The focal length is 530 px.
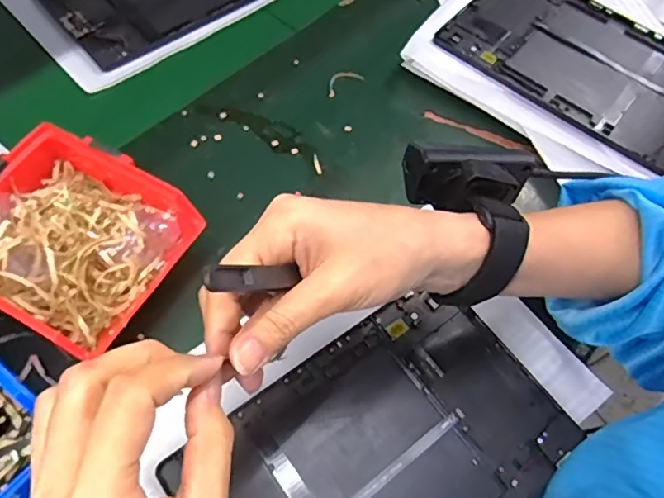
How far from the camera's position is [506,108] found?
46.0 centimetres

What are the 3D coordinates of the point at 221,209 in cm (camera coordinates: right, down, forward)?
(-8.9, -3.2, 42.7)

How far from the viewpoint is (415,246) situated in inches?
9.42

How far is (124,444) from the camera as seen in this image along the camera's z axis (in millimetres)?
171

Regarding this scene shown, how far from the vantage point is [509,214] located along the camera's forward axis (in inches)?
10.64

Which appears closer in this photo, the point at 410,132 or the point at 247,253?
the point at 247,253

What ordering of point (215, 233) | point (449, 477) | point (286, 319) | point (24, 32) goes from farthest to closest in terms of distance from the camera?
point (24, 32), point (215, 233), point (449, 477), point (286, 319)

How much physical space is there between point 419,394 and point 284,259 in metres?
0.174

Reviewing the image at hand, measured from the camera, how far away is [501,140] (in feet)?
1.545

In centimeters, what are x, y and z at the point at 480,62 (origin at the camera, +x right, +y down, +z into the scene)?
(13.5, -16.9, 48.2)

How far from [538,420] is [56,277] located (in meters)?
0.336

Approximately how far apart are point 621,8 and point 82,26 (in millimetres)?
538

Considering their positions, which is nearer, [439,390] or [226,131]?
[439,390]

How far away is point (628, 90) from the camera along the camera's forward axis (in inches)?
18.69

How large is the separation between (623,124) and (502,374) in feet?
0.825

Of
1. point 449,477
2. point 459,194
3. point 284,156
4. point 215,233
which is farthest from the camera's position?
point 284,156

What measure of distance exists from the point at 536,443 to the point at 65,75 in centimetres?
50.7

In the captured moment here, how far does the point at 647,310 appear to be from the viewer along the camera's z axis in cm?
29.8

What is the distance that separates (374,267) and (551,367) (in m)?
0.204

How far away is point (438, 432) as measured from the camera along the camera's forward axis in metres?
0.342

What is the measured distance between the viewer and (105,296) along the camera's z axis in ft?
1.226

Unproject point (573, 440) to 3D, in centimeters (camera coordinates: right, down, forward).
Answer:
(15.9, 12.6, 34.1)
